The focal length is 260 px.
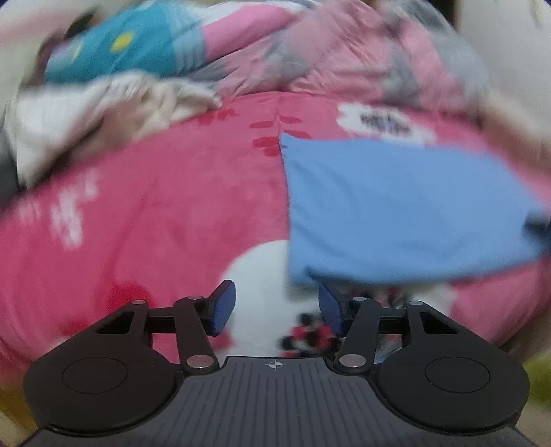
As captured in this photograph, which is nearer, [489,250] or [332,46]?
[489,250]

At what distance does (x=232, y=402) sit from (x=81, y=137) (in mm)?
490

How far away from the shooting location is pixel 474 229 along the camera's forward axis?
237mm

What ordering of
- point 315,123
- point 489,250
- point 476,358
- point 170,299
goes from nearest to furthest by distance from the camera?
point 476,358 → point 170,299 → point 489,250 → point 315,123

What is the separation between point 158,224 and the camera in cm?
23.8

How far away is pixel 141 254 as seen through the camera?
20.6cm

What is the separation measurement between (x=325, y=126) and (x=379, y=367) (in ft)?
1.601

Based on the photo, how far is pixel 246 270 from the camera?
0.663 ft

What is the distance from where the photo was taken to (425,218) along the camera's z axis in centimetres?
24.9

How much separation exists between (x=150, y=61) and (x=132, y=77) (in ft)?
0.652

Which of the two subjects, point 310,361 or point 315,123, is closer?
point 310,361

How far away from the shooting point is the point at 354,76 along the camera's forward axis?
2.009ft

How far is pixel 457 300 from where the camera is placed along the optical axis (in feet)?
0.583

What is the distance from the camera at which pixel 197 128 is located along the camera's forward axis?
0.455m

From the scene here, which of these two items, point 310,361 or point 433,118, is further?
point 433,118

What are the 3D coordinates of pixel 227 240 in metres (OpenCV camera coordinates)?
(-0.044, 0.013, 0.225)

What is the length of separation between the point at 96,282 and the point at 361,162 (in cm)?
34.2

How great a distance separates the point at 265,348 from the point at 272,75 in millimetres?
671

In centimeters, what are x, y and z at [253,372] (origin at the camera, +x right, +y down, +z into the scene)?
(-0.6, 3.9, 6.0)

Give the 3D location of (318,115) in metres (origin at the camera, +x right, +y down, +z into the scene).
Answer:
(0.089, -0.244, 0.527)

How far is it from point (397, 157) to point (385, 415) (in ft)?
1.256

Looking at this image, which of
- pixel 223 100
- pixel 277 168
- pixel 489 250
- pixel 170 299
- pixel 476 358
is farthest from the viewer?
pixel 223 100

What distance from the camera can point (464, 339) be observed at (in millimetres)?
62
